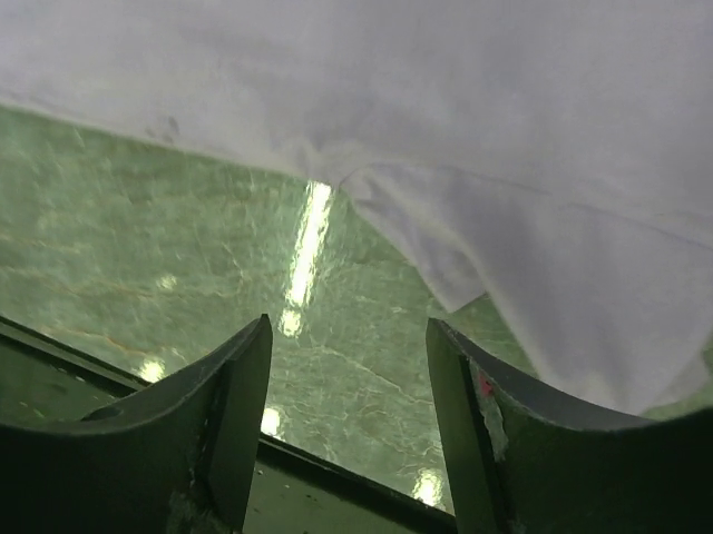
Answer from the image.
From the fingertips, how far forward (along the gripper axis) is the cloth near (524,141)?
The approach-axis offset between the TCP and the cloth is 99 mm.

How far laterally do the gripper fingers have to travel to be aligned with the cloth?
I need to move sideways to line up with the cloth, and the move is 84 mm right.

